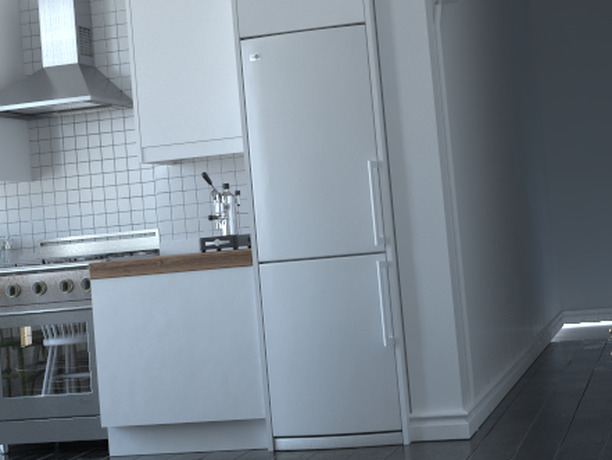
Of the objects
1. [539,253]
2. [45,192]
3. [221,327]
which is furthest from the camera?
[539,253]

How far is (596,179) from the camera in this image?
9.73 m

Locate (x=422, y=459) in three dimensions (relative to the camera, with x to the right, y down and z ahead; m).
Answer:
(0.46, 0.90, 4.88)

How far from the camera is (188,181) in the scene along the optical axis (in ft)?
20.5

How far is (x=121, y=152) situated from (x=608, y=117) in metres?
4.68

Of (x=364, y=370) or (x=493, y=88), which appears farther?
(x=493, y=88)

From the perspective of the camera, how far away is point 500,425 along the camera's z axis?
17.9 ft

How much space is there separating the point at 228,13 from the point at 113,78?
102cm

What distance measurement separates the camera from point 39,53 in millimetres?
6625

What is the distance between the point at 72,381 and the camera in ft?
19.3

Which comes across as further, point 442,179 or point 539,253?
point 539,253

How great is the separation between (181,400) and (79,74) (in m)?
1.79

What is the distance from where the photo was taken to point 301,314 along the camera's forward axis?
5.33m

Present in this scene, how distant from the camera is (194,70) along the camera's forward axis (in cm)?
581

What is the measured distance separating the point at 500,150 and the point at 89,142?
238cm

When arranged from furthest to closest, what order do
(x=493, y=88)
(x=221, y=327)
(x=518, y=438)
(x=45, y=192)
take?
(x=493, y=88) > (x=45, y=192) > (x=221, y=327) > (x=518, y=438)

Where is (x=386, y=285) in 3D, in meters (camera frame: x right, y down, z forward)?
(0.35, 0.24, 5.24)

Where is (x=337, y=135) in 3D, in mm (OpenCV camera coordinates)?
(139, -409, 5267)

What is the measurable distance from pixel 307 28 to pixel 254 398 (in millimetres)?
1630

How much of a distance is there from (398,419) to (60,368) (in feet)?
5.55

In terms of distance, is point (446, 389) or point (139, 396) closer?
point (446, 389)

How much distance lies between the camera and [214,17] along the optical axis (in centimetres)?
578

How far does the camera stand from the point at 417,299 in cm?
527
